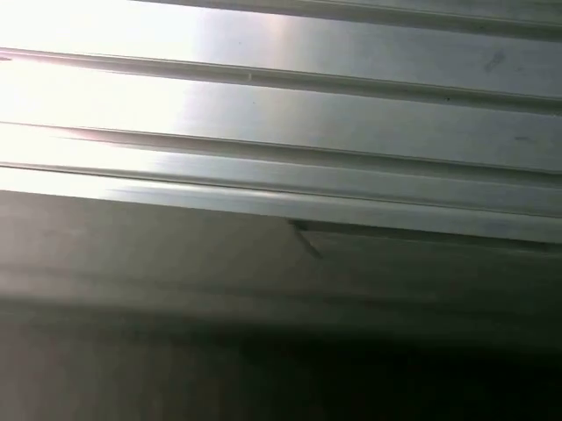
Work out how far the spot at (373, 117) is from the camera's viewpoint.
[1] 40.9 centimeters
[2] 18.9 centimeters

2

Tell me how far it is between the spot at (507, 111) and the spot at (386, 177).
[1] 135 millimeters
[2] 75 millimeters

2

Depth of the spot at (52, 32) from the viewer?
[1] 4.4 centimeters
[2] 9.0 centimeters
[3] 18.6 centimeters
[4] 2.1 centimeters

3

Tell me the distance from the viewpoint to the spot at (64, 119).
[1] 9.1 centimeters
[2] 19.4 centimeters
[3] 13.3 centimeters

2

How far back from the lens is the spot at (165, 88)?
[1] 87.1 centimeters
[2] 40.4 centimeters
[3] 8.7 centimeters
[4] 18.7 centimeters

4

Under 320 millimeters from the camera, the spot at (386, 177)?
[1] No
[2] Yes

2

